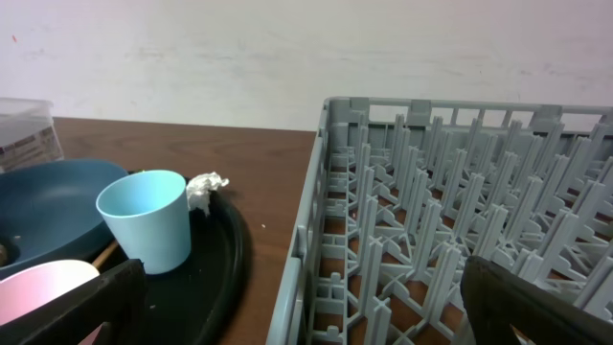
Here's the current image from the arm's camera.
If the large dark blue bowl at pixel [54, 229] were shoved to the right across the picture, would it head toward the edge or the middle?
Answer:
The middle
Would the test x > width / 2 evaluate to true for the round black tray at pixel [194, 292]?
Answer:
No
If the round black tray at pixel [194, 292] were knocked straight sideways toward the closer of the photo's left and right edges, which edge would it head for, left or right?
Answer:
Left
